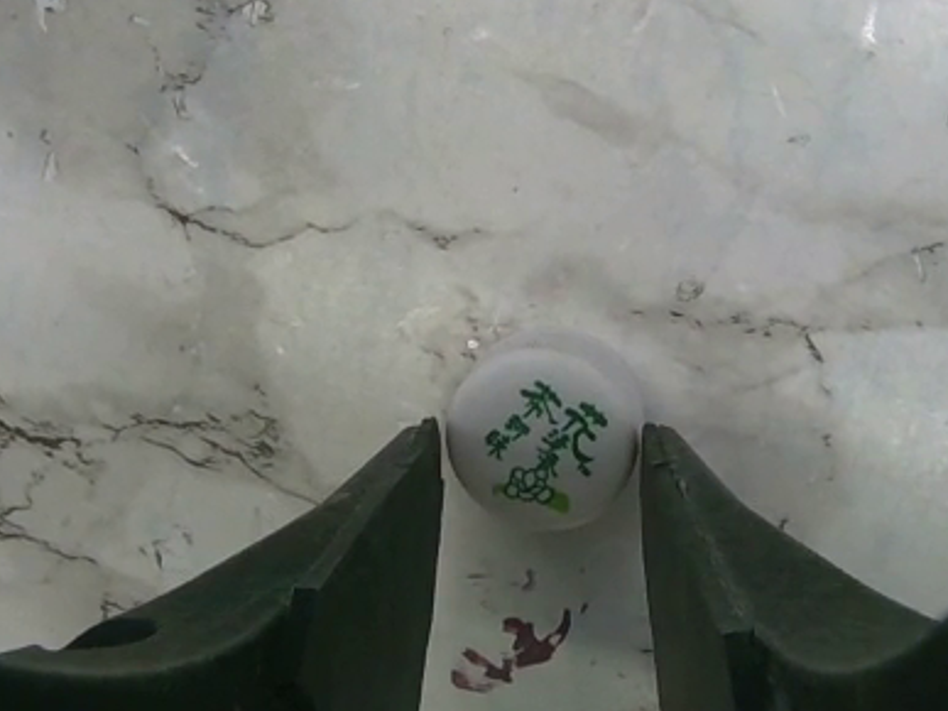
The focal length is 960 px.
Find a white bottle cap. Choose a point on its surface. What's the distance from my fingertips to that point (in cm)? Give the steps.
Where the fingertips would meet: pixel (538, 454), depth ≈ 14.9 cm
White bottle cap: pixel (549, 413), depth ≈ 14.3 cm
Ahead = object depth − fingertip depth = 14.3 − 14.9 = -0.6 cm
Right of the fingertips ≈ 0.2 cm
Down from the fingertips ≈ -0.7 cm
Distance = √(ahead² + right² + down²) = √((-0.6)² + 0.2² + (-0.7)²) = 0.9 cm
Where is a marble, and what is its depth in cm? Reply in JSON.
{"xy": [887, 82], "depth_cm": 13.8}
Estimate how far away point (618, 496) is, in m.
0.15
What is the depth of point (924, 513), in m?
0.15
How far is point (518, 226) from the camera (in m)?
0.15
